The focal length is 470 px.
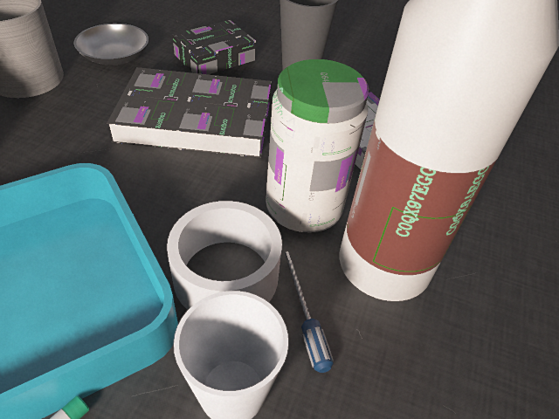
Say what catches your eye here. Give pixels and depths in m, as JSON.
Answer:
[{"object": "box", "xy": [214, 47], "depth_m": 0.623}, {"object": "bowl", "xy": [112, 43], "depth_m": 0.665}, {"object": "jar", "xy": [314, 142], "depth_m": 0.370}]

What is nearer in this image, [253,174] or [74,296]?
[74,296]

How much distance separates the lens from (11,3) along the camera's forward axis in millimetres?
572

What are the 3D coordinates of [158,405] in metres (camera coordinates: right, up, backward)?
(-0.088, -0.142, -0.339)

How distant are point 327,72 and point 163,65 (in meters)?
0.34

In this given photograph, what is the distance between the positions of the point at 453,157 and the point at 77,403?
0.30 metres

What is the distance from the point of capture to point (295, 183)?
16.03 inches

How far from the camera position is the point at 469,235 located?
0.47 metres

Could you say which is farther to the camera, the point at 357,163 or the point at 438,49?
the point at 357,163

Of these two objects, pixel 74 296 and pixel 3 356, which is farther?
pixel 74 296

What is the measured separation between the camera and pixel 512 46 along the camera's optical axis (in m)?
0.24

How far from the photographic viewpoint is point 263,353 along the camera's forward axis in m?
0.34

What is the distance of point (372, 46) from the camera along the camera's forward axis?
719 mm

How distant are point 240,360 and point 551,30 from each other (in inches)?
11.61

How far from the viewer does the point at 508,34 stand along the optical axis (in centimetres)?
23.6

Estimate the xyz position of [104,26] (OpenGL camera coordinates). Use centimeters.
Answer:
(-24.8, 25.9, -66.1)

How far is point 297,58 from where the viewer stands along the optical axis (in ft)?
2.02

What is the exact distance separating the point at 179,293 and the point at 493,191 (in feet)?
1.17
